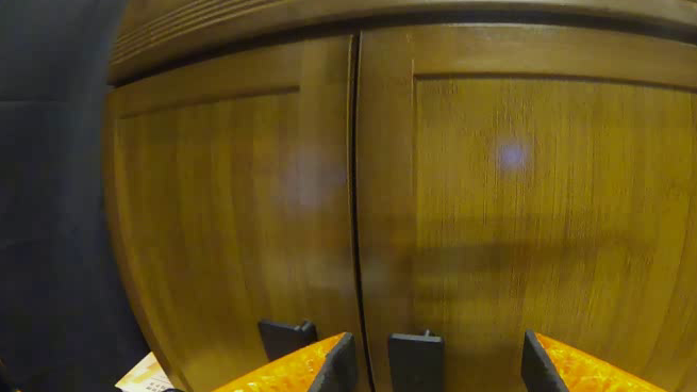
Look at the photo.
[request] Tell me which of point (226, 31) and point (413, 99) sits nearer to the lens.
A: point (413, 99)
B: point (226, 31)
[reply] A
[request] How far into the scene is point (651, 45), counting from the camera?
A: 11.0 cm
B: 23.4 cm
[reply] A
[request] Range to point (203, 290)?
A: 24.8 cm
B: 6.9 cm
C: 13.1 cm
D: 3.6 cm
[reply] A
[request] dist point (413, 99) to point (402, 309)?
A: 43.3 cm
B: 7.5 cm
C: 24.2 cm
D: 13.5 cm
[reply] D
